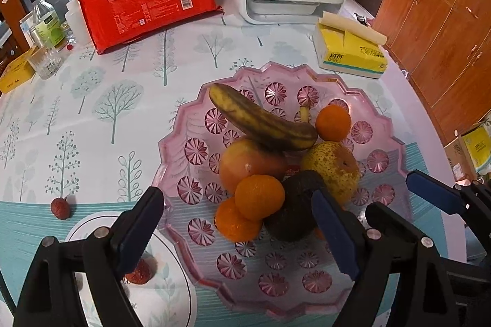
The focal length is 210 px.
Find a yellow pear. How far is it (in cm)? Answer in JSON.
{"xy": [336, 165], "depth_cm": 18.9}
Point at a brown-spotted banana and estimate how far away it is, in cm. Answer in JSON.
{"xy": [260, 121], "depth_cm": 18.3}
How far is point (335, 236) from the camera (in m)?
0.082
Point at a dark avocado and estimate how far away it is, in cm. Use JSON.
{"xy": [294, 209], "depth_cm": 16.5}
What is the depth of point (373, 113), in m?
0.220
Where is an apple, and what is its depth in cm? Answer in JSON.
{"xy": [247, 162], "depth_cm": 19.0}
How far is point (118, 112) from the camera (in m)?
0.296
